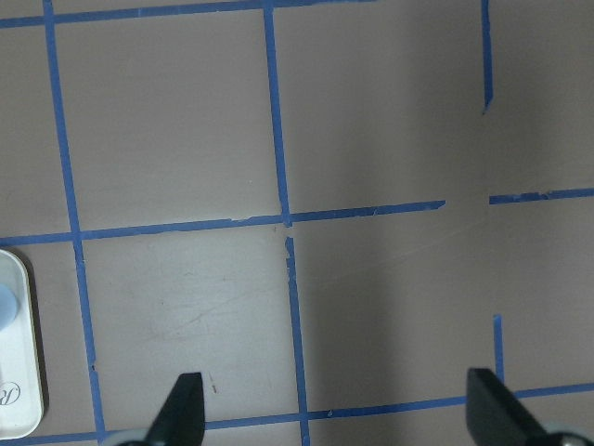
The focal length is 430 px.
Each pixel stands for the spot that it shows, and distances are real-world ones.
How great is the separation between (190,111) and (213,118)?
1.05 inches

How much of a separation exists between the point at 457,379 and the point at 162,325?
0.357m

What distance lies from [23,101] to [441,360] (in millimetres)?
564

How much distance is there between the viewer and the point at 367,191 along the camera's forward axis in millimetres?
496

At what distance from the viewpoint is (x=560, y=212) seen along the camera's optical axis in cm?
50.6

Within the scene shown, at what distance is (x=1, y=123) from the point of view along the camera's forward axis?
0.476m

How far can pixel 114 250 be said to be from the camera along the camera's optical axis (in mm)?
492

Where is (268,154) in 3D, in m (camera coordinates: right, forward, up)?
(-0.037, 0.489, 0.077)

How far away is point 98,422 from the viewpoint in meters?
0.508

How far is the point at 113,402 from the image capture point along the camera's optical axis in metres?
0.507

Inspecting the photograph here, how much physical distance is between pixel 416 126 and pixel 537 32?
6.88 inches

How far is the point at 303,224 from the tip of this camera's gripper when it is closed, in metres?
0.341

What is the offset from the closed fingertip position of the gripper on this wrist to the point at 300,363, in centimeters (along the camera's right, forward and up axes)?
(-1.3, 35.0, -11.0)

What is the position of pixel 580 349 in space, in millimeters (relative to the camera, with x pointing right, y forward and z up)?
(341, 521, -156)

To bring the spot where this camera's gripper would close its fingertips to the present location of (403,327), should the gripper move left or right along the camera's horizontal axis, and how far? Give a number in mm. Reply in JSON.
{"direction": "right", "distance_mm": 110}

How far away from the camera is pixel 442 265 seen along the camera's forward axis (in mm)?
506

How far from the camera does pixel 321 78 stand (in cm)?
48.4

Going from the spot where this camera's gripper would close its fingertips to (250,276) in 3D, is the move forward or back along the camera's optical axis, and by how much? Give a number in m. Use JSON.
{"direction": "forward", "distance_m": 0.340}

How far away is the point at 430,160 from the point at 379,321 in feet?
0.651

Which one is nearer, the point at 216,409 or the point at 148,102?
the point at 148,102

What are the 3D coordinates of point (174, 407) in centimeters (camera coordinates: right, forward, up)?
(-3.6, 12.1, -5.2)

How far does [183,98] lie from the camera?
481 mm

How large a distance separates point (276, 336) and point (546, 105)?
1.357 feet
